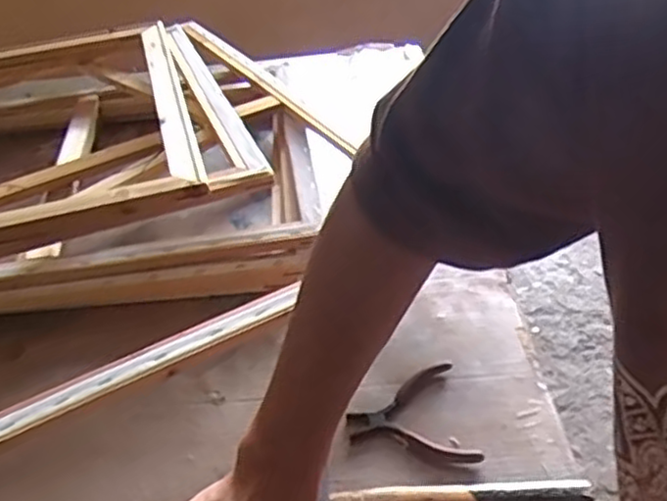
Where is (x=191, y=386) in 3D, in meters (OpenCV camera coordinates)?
(-0.129, 0.123, 0.641)

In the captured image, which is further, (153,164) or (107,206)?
(153,164)

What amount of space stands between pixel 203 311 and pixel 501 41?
19.37 inches

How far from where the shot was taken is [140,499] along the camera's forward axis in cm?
56.0

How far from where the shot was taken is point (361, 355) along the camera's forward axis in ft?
1.44

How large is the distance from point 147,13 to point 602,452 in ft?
6.37

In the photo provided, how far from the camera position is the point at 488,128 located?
0.36 metres

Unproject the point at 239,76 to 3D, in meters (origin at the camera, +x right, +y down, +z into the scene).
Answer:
(-0.146, -0.268, 1.101)

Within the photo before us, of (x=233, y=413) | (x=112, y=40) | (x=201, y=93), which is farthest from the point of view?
(x=112, y=40)

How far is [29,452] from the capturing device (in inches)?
22.81

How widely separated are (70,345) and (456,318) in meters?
0.39

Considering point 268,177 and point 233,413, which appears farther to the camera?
point 268,177

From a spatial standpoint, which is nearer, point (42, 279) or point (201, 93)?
point (42, 279)

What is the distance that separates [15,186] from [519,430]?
24.16 inches

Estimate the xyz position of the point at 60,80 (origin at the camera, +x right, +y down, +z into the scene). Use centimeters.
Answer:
(-43.6, -27.1, 112.9)

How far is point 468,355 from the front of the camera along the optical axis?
650 millimetres

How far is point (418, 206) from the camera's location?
38.3 centimetres

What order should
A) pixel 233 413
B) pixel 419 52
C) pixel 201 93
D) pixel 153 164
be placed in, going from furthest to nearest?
pixel 419 52 > pixel 201 93 > pixel 153 164 > pixel 233 413

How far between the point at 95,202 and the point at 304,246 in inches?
8.41

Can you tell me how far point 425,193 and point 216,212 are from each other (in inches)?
20.01

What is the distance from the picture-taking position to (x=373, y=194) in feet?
1.33

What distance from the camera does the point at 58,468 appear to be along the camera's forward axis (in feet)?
1.89

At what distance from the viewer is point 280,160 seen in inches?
35.95
